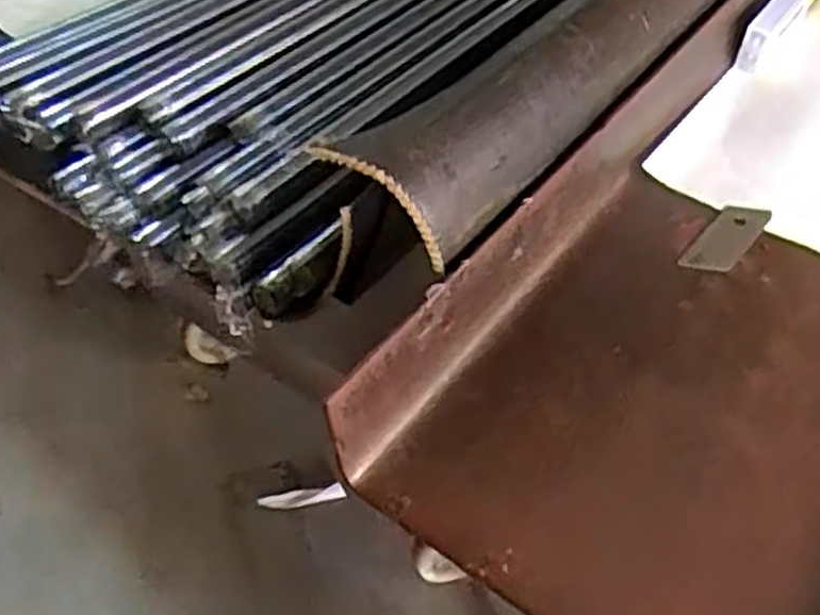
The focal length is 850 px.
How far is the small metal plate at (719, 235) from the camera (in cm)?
34.1
